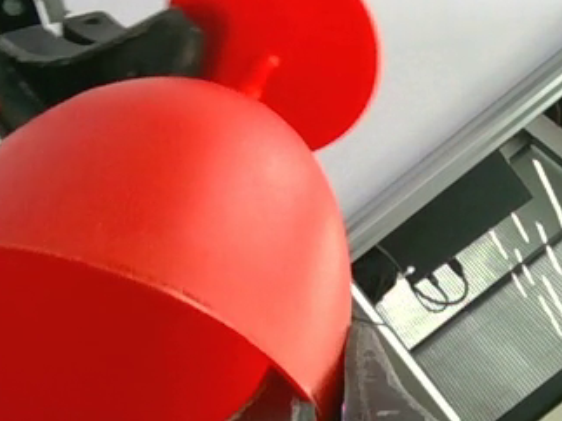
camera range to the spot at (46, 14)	361 mm
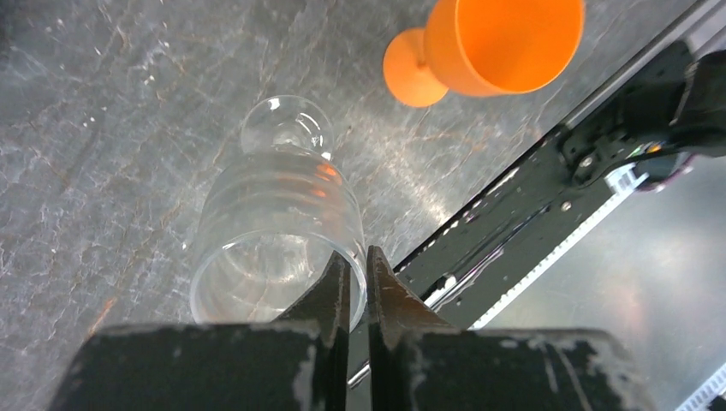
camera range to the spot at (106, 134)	317 mm
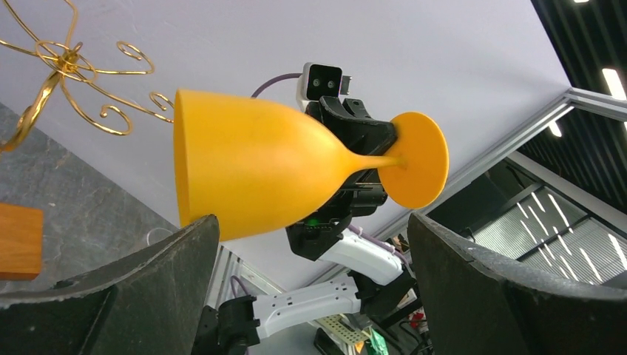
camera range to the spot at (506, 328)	71 mm
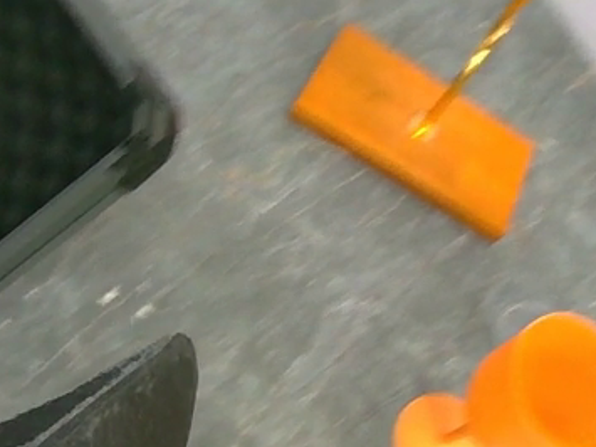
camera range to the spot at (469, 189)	628 mm
